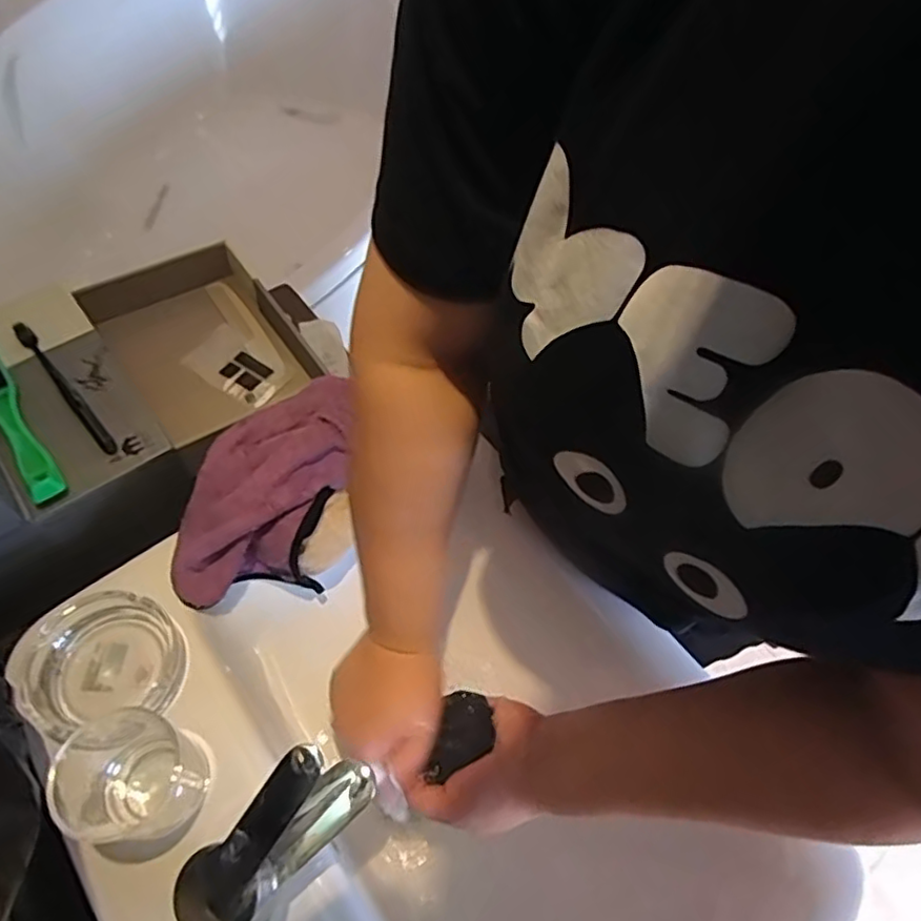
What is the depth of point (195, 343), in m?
0.633
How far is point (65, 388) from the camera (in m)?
0.572
